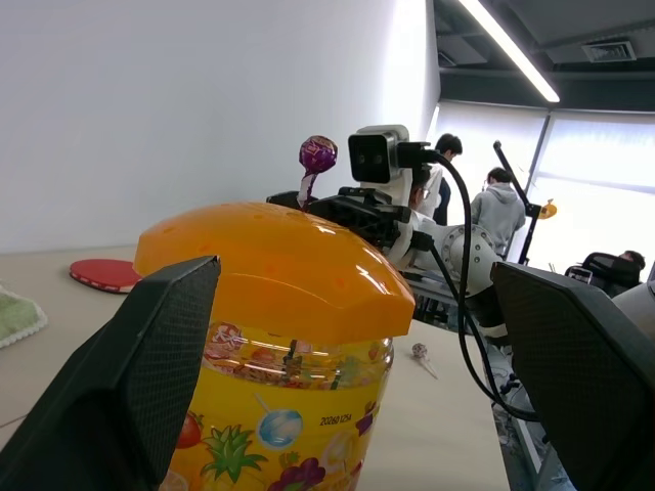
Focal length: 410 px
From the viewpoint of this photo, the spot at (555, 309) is 0.08 m away.
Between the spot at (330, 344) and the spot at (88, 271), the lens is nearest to the spot at (330, 344).
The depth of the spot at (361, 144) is 0.33 m.
